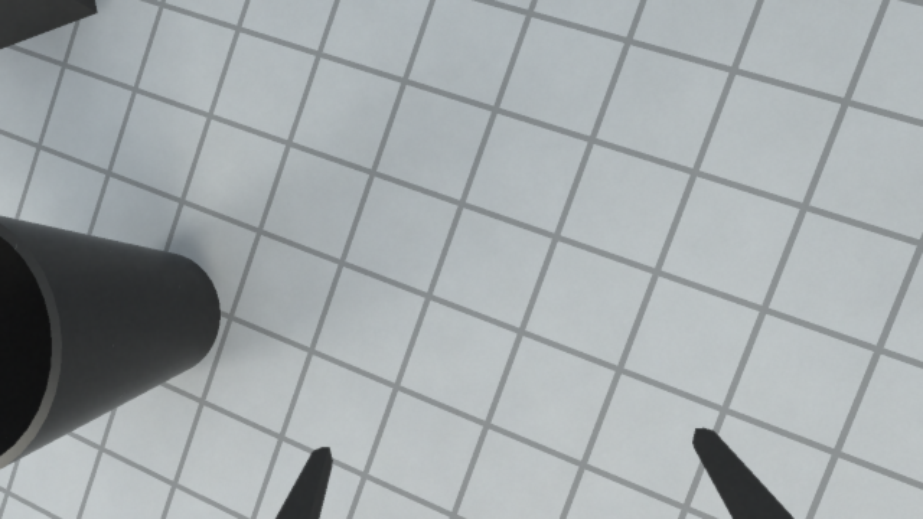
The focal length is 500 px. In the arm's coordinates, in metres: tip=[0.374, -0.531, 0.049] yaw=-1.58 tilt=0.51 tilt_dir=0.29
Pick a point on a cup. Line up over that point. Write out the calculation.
Cup: at (97, 327)
Spot straight below the gripper: (524, 370)
Gap right in the image ≈ -0.118 m
Gap up in the image ≈ 0.029 m
Image right, in the arm's axes = (cos(yaw), sin(yaw)) = (cos(-1.58), sin(-1.58)) = (-0.009, -1.000)
Image up, in the arm's axes = (-sin(yaw), cos(yaw)) = (1.000, -0.009)
Move = gap right × image right + gap up × image up = -0.118 × (-0.009, -1.000) + 0.029 × (1.000, -0.009) = (0.030, 0.118) m
Goal = tip + move = (0.374, -0.531) + (0.030, 0.118) = (0.404, -0.413) m
Length of the move = √(0.030² + 0.118²) = 0.122 m
Already lined up (within 0.02 m)? 0.122 ≥ 0.02, so no
